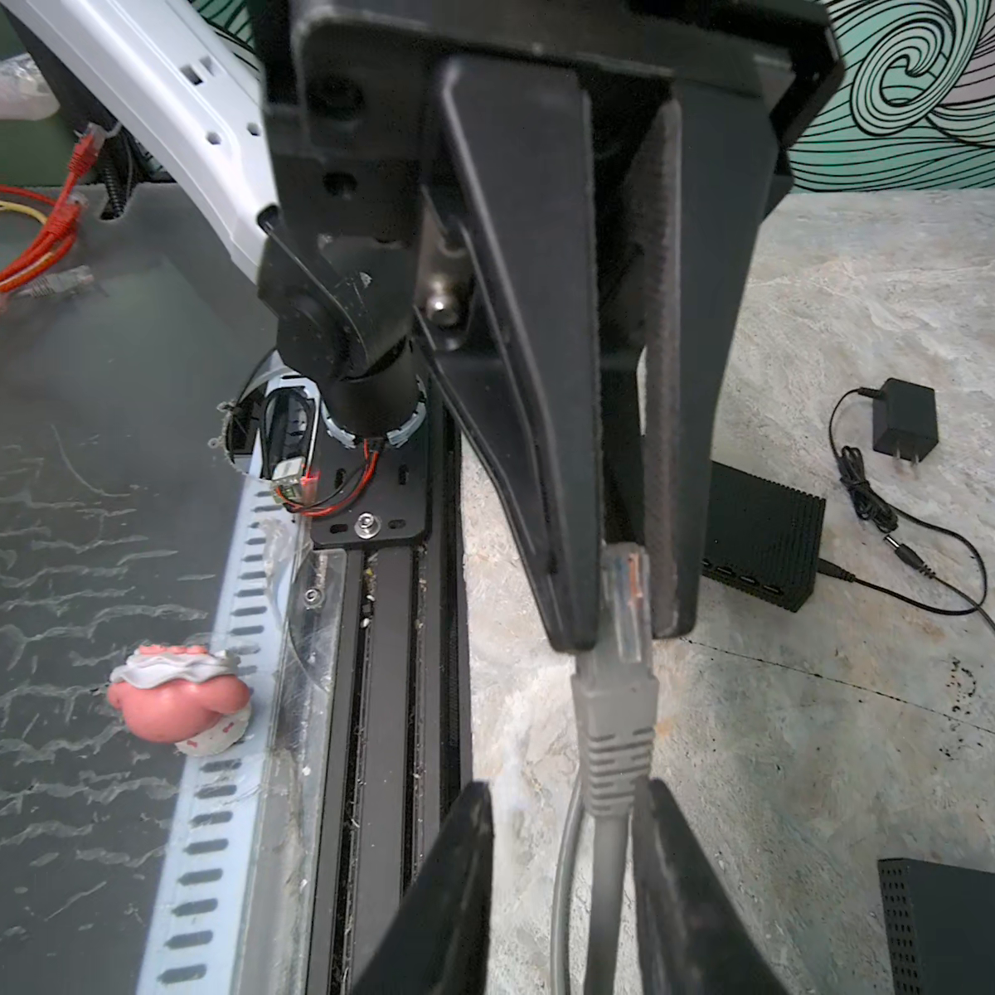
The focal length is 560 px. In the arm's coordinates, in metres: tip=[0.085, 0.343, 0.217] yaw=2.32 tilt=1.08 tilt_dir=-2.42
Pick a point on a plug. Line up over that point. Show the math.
Plug: pixel (625, 595)
Going straight down, the gripper lands at: (529, 871)
Offset right in the image ≈ 0.010 m
Offset up in the image ≈ 0.026 m
Image right, in the arm's axes = (cos(yaw), sin(yaw)) = (cos(2.32), sin(2.32)) = (-0.681, 0.732)
Image up, in the arm's axes = (-sin(yaw), cos(yaw)) = (-0.732, -0.681)
Move = offset right × image right + offset up × image up = 0.010 × (-0.681, 0.732) + 0.026 × (-0.732, -0.681) = (-0.026, -0.010) m
New position = tip + move = (0.085, 0.343) + (-0.026, -0.010) = (0.059, 0.333) m
Distance to move = √((-0.026)² + (-0.010)²) = 0.028 m
Lined up before the move (within 0.02 m)? 0.028 ≥ 0.02, so no
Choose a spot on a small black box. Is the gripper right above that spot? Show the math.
Small black box: pixel (764, 535)
Going straight down, the gripper lands at: (529, 871)
Offset right in the image ≈ 0.136 m
Offset up in the image ≈ 0.158 m
Image right, in the arm's axes = (cos(yaw), sin(yaw)) = (cos(2.32), sin(2.32)) = (-0.681, 0.732)
Image up, in the arm's axes = (-sin(yaw), cos(yaw)) = (-0.732, -0.681)
Move = offset right × image right + offset up × image up = 0.136 × (-0.681, 0.732) + 0.158 × (-0.732, -0.681) = (-0.208, -0.008) m
New position = tip + move = (0.085, 0.343) + (-0.208, -0.008) = (-0.123, 0.335) m
Distance to move = √((-0.208)² + (-0.008)²) = 0.208 m
Lined up (within 0.02 m)? 0.208 ≥ 0.02, so no
